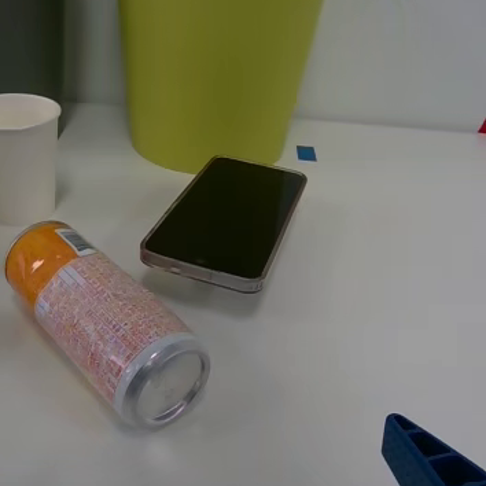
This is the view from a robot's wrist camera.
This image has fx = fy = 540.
- need width of the orange-and-pink can seen at (x=105, y=319)
Report lengths in inches. Return JSON.
- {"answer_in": 2.1}
- please estimate depth for the orange-and-pink can seen at (x=105, y=319)
Report lengths in inches. Return JSON.
- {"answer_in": 10.3}
